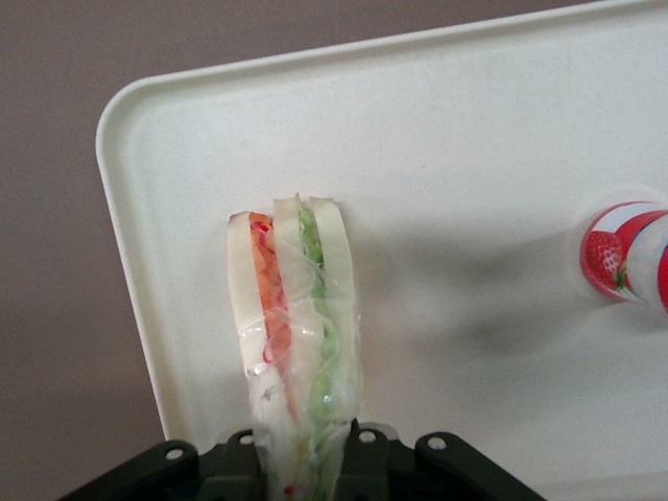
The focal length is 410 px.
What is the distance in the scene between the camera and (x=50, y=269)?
0.218 metres

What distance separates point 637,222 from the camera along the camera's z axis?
7.02 inches

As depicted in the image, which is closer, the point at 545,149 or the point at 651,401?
the point at 545,149

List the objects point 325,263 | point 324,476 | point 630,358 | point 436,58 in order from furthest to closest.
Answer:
point 630,358, point 436,58, point 325,263, point 324,476

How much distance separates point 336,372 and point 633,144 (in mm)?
185

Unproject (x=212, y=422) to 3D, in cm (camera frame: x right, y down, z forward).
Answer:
(-7.0, 9.3, 22.6)

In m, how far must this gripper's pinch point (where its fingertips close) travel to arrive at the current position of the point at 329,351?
0.036

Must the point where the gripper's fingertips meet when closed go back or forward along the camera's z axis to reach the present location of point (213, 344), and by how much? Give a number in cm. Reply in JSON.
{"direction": "forward", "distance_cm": 5.6}

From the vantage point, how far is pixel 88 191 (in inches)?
8.28

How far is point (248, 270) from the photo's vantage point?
6.16 inches

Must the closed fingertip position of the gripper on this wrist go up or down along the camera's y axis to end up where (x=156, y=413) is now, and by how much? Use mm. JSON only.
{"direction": "down", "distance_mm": 37}

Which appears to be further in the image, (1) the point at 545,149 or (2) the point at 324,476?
(1) the point at 545,149

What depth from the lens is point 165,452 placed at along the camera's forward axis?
4.15 inches

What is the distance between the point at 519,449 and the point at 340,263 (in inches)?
6.29

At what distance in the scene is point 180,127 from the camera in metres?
0.201

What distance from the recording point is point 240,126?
0.658 ft

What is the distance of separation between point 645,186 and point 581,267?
50 millimetres

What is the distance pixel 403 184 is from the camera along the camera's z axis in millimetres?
203

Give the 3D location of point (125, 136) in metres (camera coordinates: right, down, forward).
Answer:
(-0.105, -0.060, 0.200)

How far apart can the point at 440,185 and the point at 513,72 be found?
0.063 metres

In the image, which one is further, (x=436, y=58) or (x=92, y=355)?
(x=92, y=355)

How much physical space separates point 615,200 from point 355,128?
0.136 metres

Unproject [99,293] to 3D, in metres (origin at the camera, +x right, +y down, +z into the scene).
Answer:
(-0.129, 0.020, 0.219)

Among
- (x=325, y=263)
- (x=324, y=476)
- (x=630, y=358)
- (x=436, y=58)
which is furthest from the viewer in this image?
(x=630, y=358)

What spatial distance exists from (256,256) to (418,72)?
119mm

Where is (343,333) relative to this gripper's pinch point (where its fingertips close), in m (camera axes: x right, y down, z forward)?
(0.014, -0.026, -0.022)

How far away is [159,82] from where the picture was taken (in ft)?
0.627
